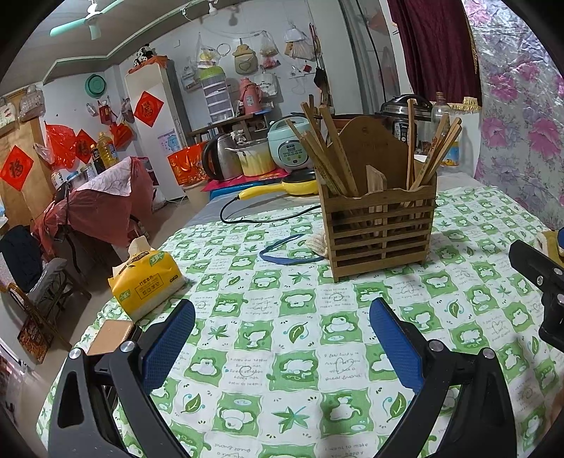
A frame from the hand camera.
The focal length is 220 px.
(1) What is the distance between the slatted wooden holder located at 379,225 and the tissue pack located at 148,282, measured point to point? Roughly is fine. Reply in plain English.
Solution: 13 in or so.
(2) What's the z-distance of the worktop located at 299,352 from the camera? Roughly is fine. Reply in plain English.
Solution: The worktop located at 299,352 sits about 8 in away.
(3) Which one is farther, camera-wise: the tissue pack located at 148,282 or the point at 243,365? Reply in plain English.
Solution: My answer is the tissue pack located at 148,282.
(4) Okay, the slatted wooden holder located at 379,225 versus the chopsticks located at 340,149: which one's closer to the camera? Reply in plain English.
Solution: The chopsticks is closer to the camera.
(5) Distance, the chopsticks located at 340,149 to the point at 392,380? Roughly is fine. Reply in plain English.
Solution: Around 9 in.
(6) Work out how far the point at 420,185 is from the camera's viewpoint. Roughly is fine. Reply in plain English.
Solution: Maybe 8 in.
(7) Is the point at 400,303 nearer to the point the photo was taken from than the point at 392,380? (yes/no)
Solution: No.
